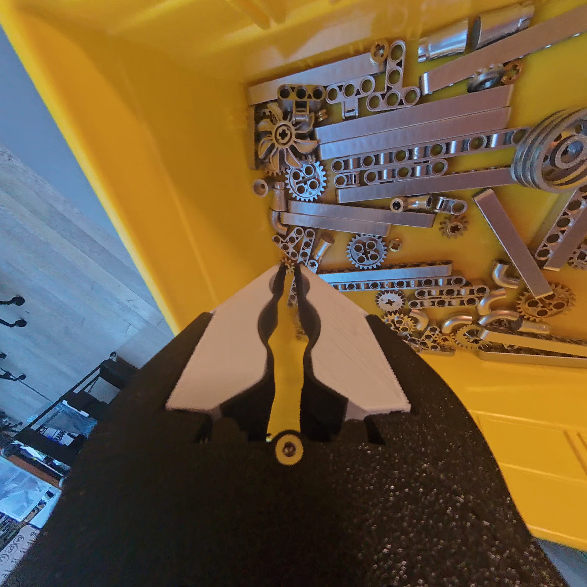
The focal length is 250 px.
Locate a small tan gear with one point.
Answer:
(288, 264)

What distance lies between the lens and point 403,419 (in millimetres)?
62

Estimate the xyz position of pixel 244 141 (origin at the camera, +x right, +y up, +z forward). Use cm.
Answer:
(-2.7, 8.5, 13.8)

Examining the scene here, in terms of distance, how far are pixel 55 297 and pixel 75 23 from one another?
2.346 m

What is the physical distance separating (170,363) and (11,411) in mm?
6884

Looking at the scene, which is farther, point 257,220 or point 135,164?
point 257,220

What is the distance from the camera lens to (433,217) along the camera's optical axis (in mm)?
134

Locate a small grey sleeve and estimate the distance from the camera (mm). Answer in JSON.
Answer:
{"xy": [322, 247], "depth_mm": 163}

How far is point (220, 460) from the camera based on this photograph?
0.164ft

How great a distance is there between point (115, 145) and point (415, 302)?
0.177m

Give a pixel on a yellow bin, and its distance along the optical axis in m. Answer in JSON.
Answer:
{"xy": [178, 133], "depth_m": 0.100}

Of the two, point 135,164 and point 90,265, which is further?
point 90,265

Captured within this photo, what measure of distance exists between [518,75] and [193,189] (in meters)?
0.144

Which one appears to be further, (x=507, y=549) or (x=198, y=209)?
(x=198, y=209)

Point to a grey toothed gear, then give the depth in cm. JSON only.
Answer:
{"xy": [305, 185], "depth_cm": 14.9}

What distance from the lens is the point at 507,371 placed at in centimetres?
17.1

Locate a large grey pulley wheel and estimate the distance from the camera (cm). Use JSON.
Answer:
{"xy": [562, 152], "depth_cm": 10.4}

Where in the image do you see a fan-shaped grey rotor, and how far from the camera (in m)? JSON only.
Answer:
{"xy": [284, 140], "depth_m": 0.133}

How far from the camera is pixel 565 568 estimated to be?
5.019 feet

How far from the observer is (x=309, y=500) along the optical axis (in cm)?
4.5

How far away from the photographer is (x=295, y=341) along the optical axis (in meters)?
0.224

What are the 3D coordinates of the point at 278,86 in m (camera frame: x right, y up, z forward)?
(-0.008, 0.104, 0.124)

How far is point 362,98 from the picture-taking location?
12.1cm
